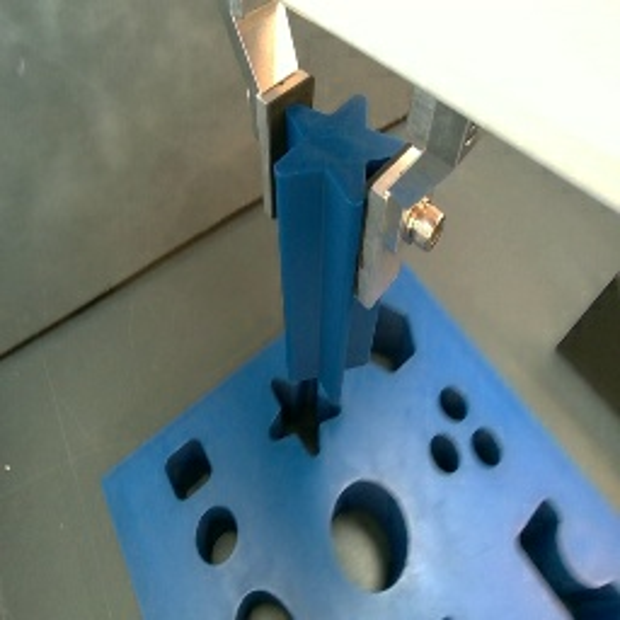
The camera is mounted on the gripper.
Operator: Estimate depth: point (335, 255).
Robot: 5.0in or so.
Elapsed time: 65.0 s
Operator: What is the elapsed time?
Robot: 65.0 s
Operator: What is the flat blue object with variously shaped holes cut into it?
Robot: A shape-matching board
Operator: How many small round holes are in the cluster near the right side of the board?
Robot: There are three small round holes in the cluster.
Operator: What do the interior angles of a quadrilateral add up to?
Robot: 360 degrees
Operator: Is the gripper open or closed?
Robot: Closed on an object
Operator: I'm trying to tell which is farther from the camera, point (594, 221) or the peg at pixel (316, 291).
Robot: Farther: point (594, 221)
